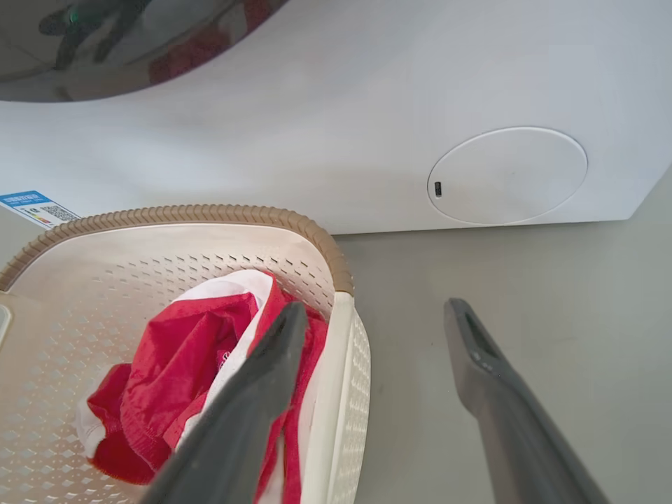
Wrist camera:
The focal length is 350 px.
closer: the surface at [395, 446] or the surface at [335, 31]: the surface at [335, 31]
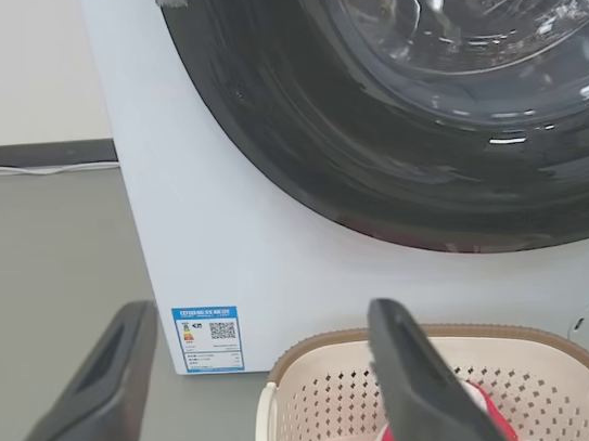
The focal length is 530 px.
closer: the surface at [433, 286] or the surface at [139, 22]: the surface at [139, 22]
